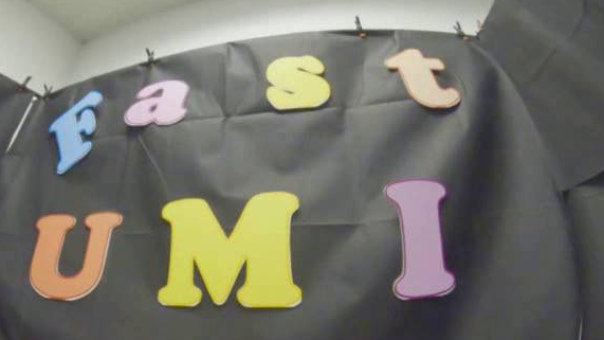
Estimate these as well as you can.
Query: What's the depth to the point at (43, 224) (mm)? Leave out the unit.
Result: 911
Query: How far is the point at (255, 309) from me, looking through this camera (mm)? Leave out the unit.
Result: 715
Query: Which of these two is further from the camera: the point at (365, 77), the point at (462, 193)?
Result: point at (365, 77)
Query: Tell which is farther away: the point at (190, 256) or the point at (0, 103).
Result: point at (0, 103)
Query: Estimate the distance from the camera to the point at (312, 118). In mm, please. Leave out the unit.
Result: 1018
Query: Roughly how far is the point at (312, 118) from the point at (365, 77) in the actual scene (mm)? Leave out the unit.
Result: 270
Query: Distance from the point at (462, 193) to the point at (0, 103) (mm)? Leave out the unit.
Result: 1814
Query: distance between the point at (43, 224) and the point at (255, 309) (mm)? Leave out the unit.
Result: 794
